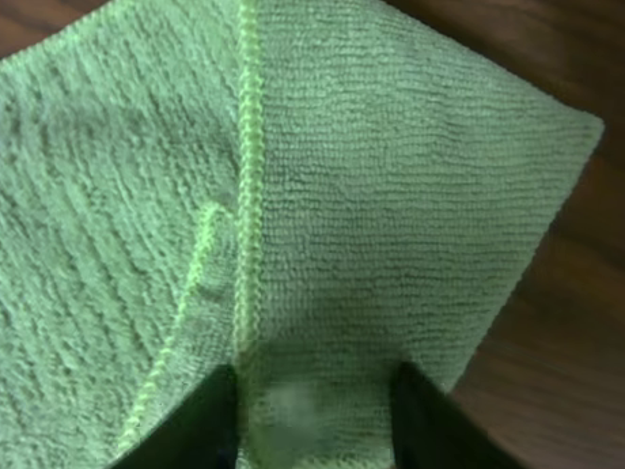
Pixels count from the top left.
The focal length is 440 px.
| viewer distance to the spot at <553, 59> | 0.121 m |
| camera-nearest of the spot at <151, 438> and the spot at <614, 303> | the spot at <151, 438> |
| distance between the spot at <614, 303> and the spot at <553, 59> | 0.070 m |
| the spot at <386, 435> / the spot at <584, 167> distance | 0.089 m |
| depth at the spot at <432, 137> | 0.107 m |
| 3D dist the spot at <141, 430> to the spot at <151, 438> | 0.054 m |
